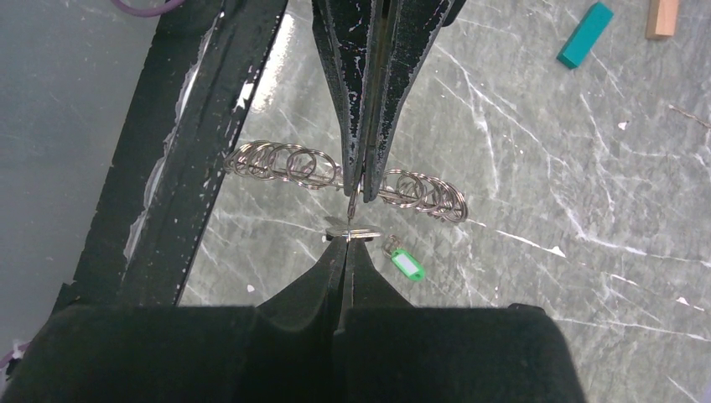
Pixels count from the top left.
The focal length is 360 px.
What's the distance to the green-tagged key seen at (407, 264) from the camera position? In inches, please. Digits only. 17
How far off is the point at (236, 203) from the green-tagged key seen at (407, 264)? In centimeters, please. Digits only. 22
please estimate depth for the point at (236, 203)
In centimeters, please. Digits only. 43
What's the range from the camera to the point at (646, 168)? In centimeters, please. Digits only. 46
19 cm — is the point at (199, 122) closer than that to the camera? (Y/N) N
